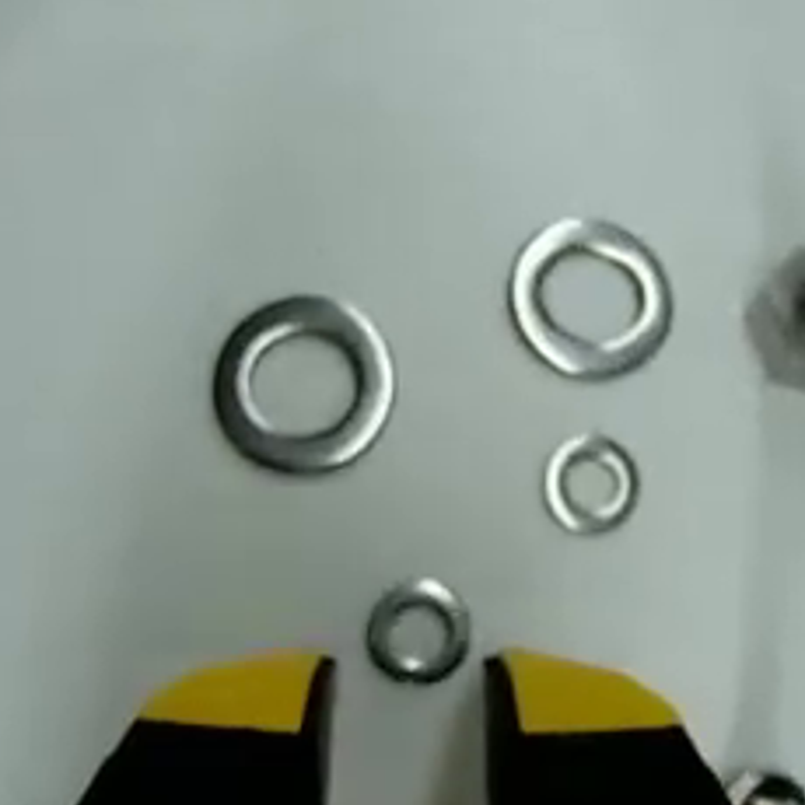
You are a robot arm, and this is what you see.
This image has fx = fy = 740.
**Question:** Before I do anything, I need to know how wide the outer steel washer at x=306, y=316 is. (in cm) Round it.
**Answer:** Maybe 4 centimeters.

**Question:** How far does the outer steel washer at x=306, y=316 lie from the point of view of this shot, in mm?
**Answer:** Somewhere near 150 millimeters.

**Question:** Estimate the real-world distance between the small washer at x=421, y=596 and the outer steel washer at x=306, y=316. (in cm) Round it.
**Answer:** Looks like 6 centimeters.

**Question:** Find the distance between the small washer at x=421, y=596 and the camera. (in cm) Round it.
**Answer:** Somewhere near 13 centimeters.

